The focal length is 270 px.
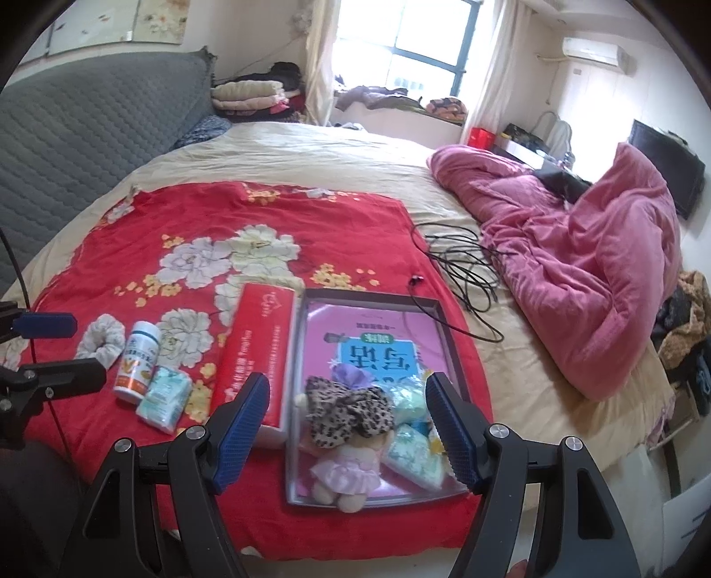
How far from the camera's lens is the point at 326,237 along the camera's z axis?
0.583 m

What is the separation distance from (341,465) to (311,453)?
5.5cm

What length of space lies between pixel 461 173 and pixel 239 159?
0.854m

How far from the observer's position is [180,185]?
24.72 inches

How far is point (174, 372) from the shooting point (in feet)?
0.955

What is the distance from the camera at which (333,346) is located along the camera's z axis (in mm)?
386

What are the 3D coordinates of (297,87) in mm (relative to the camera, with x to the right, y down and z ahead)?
(-475, -1963, 1877)

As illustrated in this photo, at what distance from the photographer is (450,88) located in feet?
8.515

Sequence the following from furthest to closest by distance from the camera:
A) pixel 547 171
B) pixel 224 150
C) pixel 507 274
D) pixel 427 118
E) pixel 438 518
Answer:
pixel 427 118
pixel 224 150
pixel 547 171
pixel 507 274
pixel 438 518

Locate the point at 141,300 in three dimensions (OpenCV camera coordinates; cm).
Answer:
(-36.1, -0.7, 37.4)

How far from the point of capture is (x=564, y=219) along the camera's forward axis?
2.154 ft

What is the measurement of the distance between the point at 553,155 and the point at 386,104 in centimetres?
202.0

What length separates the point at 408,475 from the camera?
9.77 inches

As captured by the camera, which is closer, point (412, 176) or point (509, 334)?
point (509, 334)

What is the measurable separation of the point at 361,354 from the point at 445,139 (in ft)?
10.178

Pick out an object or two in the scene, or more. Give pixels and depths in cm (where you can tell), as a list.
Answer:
- grey padded headboard (80, 134)
- shallow dark tray (444, 332): 41.6 cm
- leopard scrunchie (351, 411): 23.7 cm
- red flowered blanket (187, 231): 53.3 cm
- heaped pink duvet (578, 271): 40.0 cm
- pink dress (347, 471): 22.4 cm

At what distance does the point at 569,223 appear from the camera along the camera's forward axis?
48.4cm

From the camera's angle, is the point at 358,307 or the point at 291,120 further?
the point at 291,120
